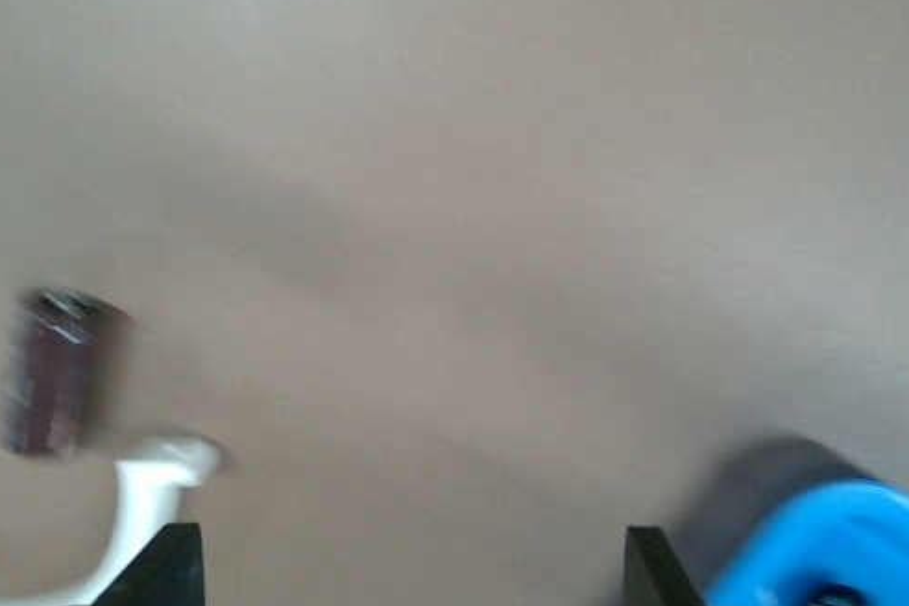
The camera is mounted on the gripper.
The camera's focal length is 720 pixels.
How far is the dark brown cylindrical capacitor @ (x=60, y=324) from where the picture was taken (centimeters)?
Around 27.4 cm.
